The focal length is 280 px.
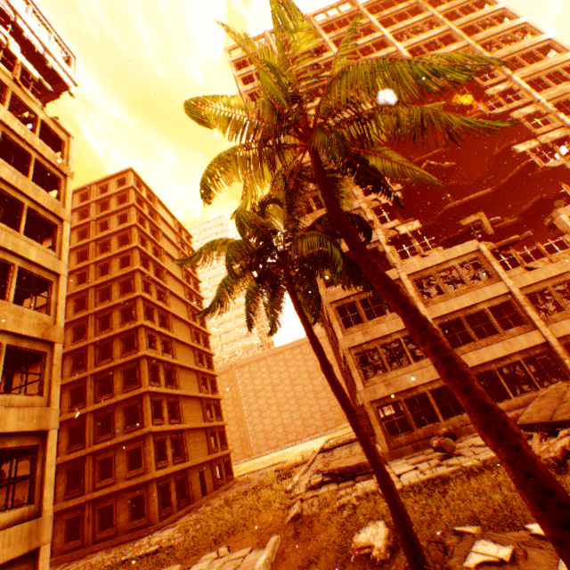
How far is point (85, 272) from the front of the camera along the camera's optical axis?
30.3 m

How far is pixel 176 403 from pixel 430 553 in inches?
1001

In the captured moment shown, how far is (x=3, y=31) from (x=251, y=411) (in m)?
59.7

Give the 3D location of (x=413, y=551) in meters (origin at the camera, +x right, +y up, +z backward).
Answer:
(2.17, -4.50, -4.81)

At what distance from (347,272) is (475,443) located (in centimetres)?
1000

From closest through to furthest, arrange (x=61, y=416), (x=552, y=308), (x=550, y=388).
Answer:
1. (x=550, y=388)
2. (x=552, y=308)
3. (x=61, y=416)

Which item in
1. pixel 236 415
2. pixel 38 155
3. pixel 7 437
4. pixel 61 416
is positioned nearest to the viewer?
pixel 7 437

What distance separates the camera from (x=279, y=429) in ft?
186

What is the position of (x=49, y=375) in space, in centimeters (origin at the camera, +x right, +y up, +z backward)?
(-823, -316, -995)

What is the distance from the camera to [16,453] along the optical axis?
911cm

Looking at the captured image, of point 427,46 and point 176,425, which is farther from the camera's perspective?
point 427,46

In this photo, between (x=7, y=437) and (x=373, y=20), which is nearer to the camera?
(x=7, y=437)

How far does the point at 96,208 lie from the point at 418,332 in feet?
130

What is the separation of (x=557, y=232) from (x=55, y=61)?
4344 centimetres

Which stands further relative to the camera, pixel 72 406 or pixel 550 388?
pixel 72 406

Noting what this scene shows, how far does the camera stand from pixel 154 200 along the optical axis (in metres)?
39.4

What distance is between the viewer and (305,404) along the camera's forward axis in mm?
57531

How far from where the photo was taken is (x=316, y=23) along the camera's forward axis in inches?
1211

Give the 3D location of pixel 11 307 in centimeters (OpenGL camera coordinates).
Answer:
(-914, -76, -951)

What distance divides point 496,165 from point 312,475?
99.0ft

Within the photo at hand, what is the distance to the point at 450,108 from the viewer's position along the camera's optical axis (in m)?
26.7

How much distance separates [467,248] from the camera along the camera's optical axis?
1753 centimetres

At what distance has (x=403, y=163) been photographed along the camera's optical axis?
866 centimetres
